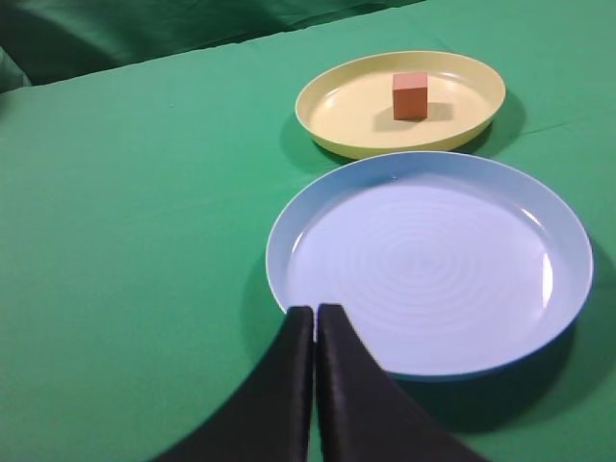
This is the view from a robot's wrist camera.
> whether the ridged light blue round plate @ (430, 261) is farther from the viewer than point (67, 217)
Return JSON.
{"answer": false}
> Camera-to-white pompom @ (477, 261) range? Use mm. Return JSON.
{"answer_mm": null}
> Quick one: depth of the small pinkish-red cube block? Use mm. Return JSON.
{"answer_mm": 450}
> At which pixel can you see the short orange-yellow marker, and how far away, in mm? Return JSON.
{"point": null, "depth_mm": null}
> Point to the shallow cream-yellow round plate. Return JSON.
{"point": [337, 96]}
